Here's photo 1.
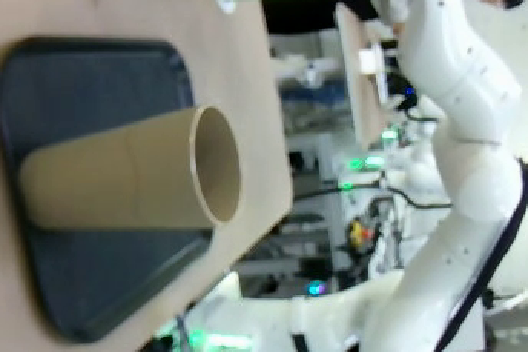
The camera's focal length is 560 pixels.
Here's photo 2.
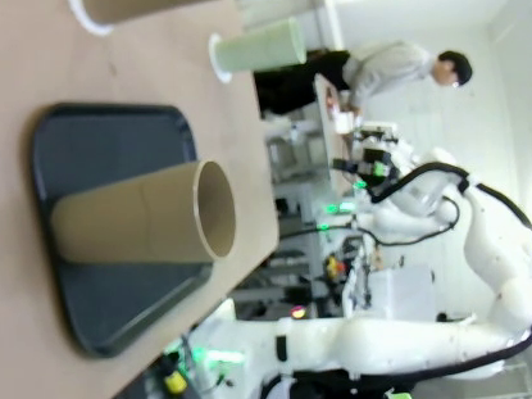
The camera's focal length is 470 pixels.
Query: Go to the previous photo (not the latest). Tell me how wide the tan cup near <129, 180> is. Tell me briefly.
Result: I'd put it at 0.074 m.
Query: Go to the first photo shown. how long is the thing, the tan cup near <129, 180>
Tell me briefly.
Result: That's around 0.170 m.
